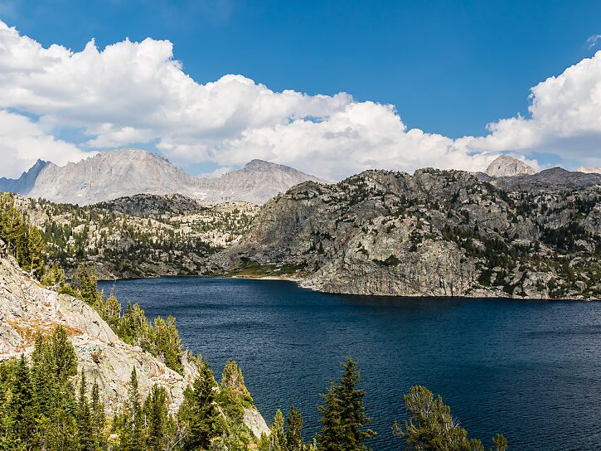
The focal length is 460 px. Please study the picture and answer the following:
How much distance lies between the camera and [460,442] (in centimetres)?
6856

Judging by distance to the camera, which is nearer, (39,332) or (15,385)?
(15,385)

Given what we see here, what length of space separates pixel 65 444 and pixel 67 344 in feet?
68.6

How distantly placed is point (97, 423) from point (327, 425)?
31.6 meters

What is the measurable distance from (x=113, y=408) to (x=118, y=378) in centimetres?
644

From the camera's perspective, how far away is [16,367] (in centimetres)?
6704

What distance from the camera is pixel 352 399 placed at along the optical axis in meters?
56.8

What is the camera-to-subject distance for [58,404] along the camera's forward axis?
64918 millimetres

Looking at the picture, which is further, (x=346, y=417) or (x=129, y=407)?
(x=129, y=407)

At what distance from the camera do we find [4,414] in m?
60.7

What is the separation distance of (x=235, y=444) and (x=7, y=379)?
3464 centimetres

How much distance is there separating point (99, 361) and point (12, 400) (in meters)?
16.4

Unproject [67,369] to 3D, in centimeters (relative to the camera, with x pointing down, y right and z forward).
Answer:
(2224, -3609, 7051)

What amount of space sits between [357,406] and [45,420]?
138 feet

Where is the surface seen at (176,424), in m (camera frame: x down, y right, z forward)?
(30.49, -18.93, 70.01)

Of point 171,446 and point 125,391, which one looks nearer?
point 171,446

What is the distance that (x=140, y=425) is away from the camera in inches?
2493

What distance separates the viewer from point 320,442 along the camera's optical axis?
185 ft

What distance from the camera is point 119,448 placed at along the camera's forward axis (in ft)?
190

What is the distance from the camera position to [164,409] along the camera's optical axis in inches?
2701

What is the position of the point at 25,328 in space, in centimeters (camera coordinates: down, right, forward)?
(1780, -4758, 7856)
